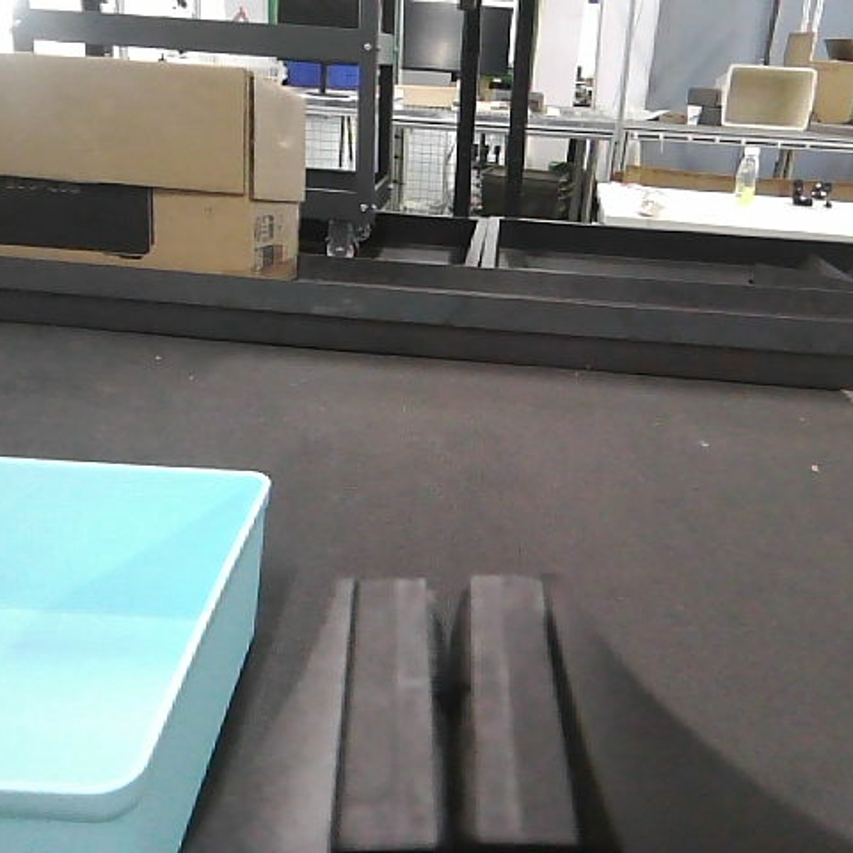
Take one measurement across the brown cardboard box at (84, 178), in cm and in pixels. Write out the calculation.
Physical size ≈ 21.9 cm
Edge pixels: (78, 261), (93, 59)
Size in pixels = sqrt((93 - 78)^2 + (261 - 59)^2) = 203 px
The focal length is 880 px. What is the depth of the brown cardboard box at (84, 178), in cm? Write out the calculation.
Distance = focal length * physical size / size in pixels = 880 * 21.9 / 203 = 94.9 cm
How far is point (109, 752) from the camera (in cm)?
43.6
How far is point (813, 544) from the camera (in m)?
0.662
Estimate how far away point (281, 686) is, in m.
0.488
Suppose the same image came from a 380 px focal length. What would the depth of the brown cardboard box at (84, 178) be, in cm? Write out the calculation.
Distance = focal length * physical size / size in pixels = 380 * 21.9 / 203 = 41.0 cm
